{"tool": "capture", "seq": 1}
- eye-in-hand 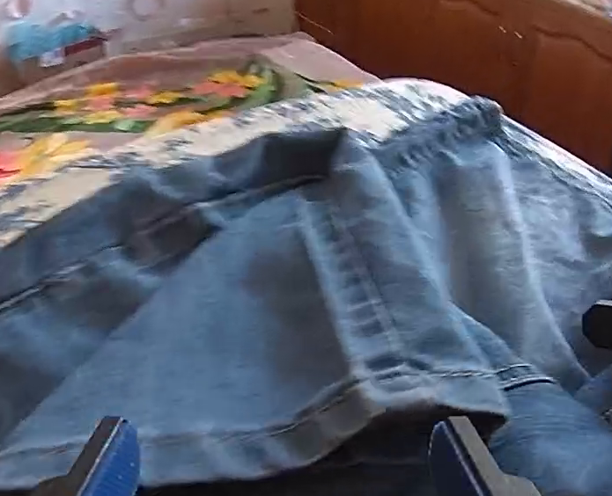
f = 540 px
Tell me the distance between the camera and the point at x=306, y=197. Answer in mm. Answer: Approx. 240 millimeters.
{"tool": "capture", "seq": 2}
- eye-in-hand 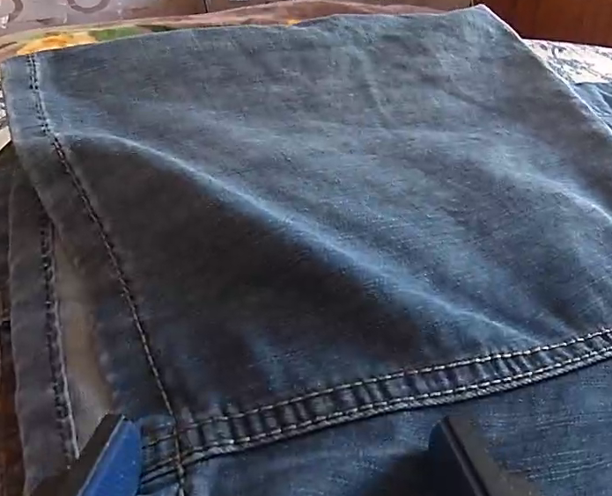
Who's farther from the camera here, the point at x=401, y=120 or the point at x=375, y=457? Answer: The point at x=401, y=120.
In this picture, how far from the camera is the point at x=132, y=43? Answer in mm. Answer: Approx. 206 millimeters.
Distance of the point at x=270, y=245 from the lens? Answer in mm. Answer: Approx. 149 millimeters.
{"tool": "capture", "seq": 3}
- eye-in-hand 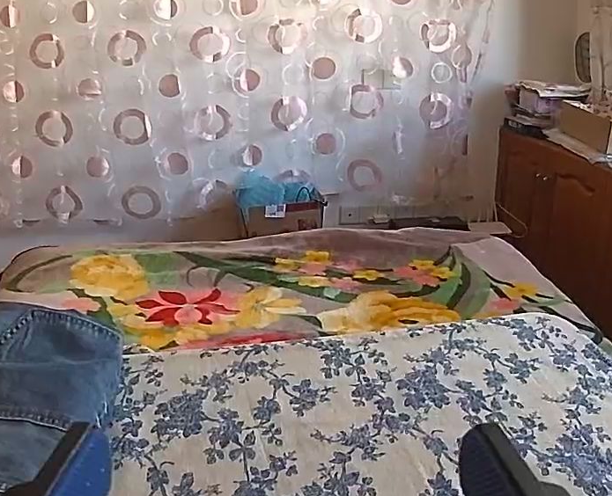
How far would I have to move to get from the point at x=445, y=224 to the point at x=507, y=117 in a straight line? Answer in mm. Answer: Approx. 582 millimeters.
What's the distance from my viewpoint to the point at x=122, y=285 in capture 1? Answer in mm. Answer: Approx. 206 millimeters.
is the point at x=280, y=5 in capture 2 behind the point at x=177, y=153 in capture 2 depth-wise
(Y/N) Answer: Y.
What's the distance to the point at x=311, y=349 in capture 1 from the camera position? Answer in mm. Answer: Approx. 157 millimeters.
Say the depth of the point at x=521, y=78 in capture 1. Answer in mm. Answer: Approx. 1386 millimeters.
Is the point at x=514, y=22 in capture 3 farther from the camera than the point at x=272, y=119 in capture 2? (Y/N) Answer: Y.
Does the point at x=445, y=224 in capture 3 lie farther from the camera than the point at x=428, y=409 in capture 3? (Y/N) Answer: Y.
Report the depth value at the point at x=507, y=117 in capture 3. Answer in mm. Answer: Approx. 2295 millimeters.
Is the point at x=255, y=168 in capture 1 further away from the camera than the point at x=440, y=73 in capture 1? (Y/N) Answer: N.
